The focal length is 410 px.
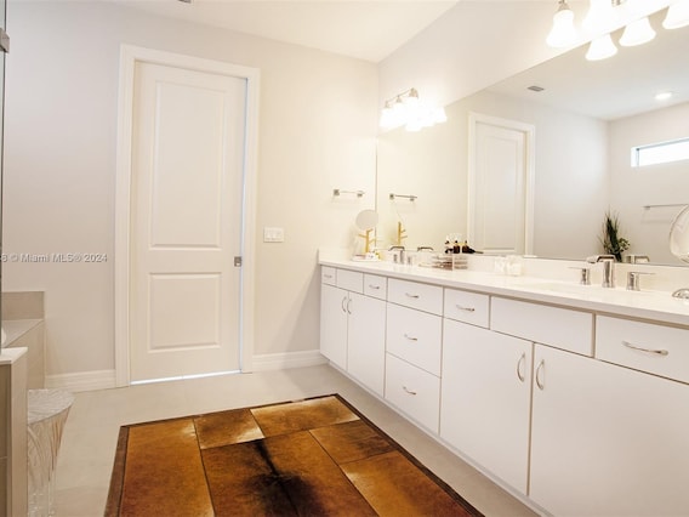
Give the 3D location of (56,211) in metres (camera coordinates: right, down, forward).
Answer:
(-1.88, -0.30, 2.62)

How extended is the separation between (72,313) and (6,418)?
184cm

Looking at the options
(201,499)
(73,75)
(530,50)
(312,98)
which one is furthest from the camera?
(312,98)

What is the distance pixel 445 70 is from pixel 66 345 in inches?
126

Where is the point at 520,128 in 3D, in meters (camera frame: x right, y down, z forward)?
(0.98, -0.72, 2.25)

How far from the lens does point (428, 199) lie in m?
3.05

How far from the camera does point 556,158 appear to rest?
2068mm

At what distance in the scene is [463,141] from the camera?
267 centimetres

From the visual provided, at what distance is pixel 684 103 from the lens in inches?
61.4

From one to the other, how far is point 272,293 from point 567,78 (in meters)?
2.40

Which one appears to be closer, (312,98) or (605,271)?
(605,271)

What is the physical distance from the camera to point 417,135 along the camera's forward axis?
312 centimetres

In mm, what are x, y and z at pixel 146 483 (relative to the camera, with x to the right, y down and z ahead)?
(-845, 958, 1714)

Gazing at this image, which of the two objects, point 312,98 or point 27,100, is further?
point 312,98

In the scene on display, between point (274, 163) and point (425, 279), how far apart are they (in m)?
1.76

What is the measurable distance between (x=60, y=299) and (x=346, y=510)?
89.8 inches

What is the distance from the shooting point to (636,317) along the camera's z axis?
3.90ft

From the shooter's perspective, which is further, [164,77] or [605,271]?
[164,77]

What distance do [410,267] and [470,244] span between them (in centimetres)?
41

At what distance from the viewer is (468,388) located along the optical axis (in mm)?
1782

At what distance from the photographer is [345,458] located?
1945 millimetres

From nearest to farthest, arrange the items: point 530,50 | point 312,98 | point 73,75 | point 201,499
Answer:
point 201,499 → point 530,50 → point 73,75 → point 312,98

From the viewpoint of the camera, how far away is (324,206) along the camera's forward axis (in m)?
3.44
